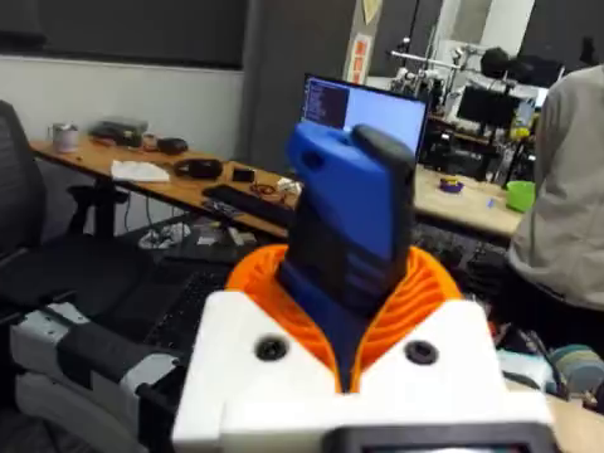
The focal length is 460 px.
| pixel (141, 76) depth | 263.5 cm |
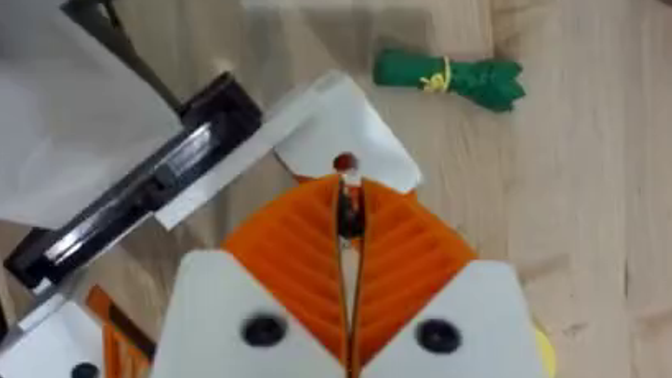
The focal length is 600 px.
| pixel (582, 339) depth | 47.2 cm |
